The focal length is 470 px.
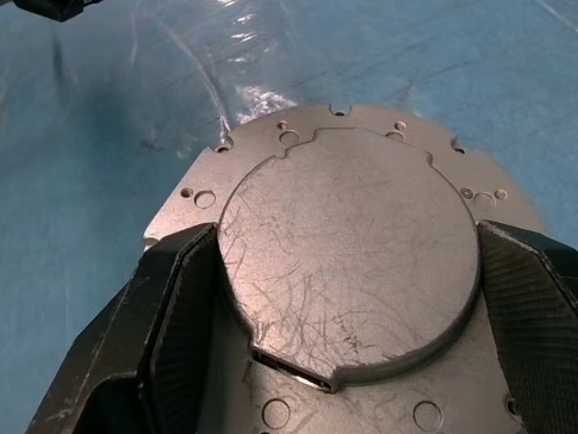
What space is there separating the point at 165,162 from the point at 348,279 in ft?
0.40

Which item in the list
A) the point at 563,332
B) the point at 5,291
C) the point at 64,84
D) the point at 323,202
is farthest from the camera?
the point at 64,84

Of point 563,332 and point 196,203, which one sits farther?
point 196,203

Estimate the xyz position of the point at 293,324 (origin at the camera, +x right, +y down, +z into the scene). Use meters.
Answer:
(0.001, 0.019, 0.086)

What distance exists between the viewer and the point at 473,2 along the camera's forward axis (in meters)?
0.20

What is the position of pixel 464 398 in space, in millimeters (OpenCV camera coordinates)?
(30, 32, 82)

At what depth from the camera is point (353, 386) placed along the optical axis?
0.08 m

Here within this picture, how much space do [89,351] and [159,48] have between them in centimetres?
20.6

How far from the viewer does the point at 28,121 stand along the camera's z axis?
0.23 metres

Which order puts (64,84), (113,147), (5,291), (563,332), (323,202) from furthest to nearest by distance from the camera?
1. (64,84)
2. (113,147)
3. (5,291)
4. (323,202)
5. (563,332)

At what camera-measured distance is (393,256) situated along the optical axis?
9.3cm

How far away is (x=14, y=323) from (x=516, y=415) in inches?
6.45

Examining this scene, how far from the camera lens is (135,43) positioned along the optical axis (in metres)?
0.25

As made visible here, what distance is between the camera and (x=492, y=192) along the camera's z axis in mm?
106

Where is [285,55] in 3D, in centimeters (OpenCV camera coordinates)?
(-0.1, -7.3, 20.9)

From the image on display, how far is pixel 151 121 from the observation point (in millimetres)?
208

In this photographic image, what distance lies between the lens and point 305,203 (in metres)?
0.10

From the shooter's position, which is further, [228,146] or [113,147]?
[113,147]

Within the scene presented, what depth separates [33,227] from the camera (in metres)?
0.19

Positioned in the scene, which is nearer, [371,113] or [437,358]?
[437,358]

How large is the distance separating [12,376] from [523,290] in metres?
0.16

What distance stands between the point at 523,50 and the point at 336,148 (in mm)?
114

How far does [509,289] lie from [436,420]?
0.03m
